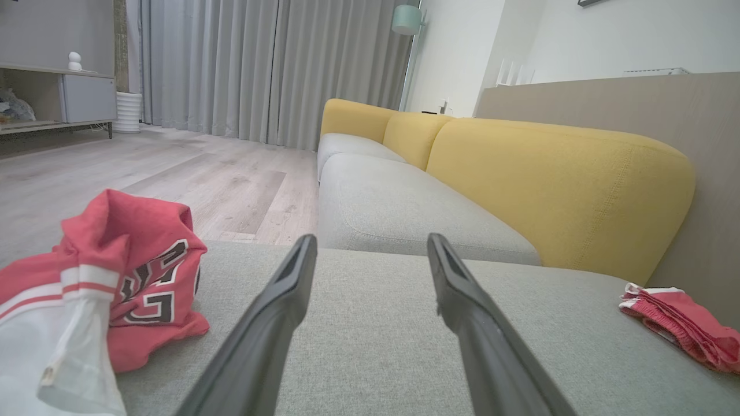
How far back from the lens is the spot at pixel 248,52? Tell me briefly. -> The distance between the lens and the spot at pixel 248,52 is 3.03 metres.
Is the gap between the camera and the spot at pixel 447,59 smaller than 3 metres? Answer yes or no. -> yes
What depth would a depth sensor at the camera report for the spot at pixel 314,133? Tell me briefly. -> The depth of the spot at pixel 314,133 is 3.45 metres.
